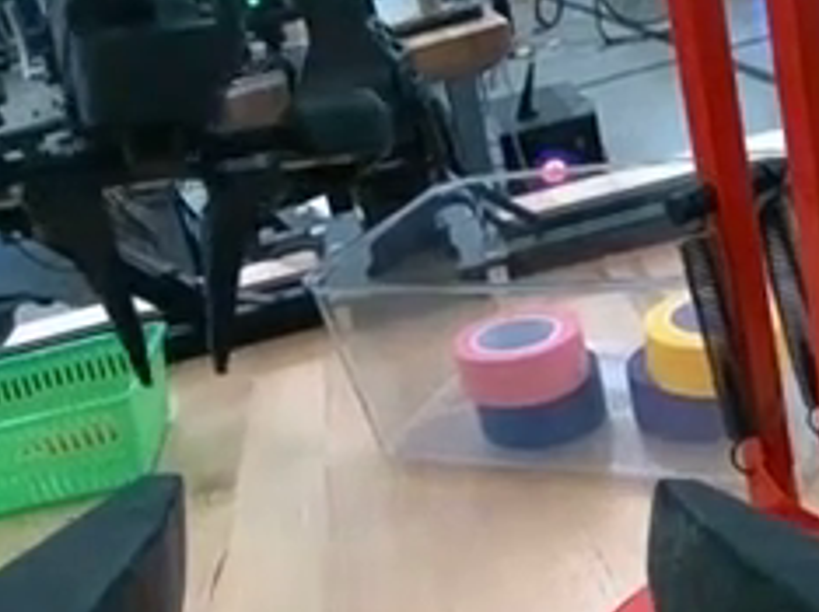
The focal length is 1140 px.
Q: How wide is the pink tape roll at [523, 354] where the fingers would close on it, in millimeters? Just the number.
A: 55
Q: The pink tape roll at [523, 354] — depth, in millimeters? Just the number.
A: 481
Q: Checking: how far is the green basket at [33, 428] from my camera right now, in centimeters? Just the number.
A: 60
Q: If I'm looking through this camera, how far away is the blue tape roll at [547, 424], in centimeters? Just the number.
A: 50
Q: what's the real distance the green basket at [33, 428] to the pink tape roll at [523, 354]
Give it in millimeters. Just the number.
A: 267
